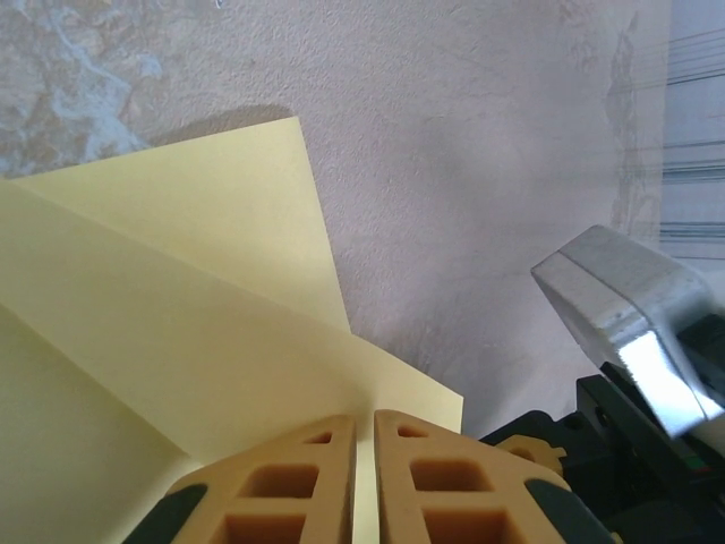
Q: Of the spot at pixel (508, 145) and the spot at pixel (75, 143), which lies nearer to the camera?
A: The spot at pixel (75, 143)
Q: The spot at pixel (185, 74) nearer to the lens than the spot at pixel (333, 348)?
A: Yes
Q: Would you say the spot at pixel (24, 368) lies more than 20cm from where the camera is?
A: No
